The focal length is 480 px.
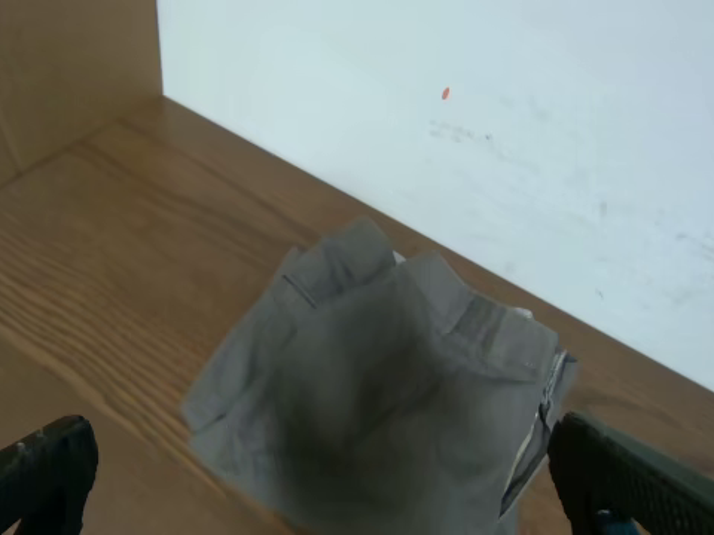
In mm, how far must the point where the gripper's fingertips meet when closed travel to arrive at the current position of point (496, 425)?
300

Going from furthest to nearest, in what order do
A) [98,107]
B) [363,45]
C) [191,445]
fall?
1. [98,107]
2. [363,45]
3. [191,445]

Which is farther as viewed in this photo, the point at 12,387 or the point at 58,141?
the point at 58,141

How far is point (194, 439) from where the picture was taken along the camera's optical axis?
1.129 feet

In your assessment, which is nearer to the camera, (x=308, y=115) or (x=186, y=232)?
(x=186, y=232)

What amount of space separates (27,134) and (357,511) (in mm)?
484

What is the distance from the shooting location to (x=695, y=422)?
1.644ft

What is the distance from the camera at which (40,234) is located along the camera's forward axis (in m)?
0.45

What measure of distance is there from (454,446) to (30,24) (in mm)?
522

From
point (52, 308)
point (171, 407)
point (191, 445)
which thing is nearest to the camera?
point (191, 445)

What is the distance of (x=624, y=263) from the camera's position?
48.9 cm

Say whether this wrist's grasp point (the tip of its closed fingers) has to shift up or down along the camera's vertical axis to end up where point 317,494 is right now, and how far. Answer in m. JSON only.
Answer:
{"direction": "down", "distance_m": 0.129}

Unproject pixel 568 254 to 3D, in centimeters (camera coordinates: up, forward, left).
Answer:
(1.3, 51.1, -21.7)

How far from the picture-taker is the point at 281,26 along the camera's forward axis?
497mm

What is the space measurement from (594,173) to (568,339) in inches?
7.19

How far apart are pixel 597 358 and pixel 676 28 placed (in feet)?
1.03

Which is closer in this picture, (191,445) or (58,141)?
(191,445)

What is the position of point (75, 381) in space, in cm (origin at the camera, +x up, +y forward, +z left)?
(-9.2, 37.4, 22.8)

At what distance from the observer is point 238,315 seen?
0.45 metres

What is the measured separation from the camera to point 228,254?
49.2cm

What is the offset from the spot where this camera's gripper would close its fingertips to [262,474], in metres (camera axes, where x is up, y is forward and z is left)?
(-0.118, 0.253, 0.062)

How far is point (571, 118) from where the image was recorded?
0.43 m

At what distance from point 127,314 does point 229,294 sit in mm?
94

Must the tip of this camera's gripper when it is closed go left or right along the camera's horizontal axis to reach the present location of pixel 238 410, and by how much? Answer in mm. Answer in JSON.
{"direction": "left", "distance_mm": 82}

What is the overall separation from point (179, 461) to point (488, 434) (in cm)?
23.2

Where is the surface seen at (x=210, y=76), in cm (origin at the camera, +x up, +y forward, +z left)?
(23.5, 58.2, 18.1)

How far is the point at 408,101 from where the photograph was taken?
486 mm
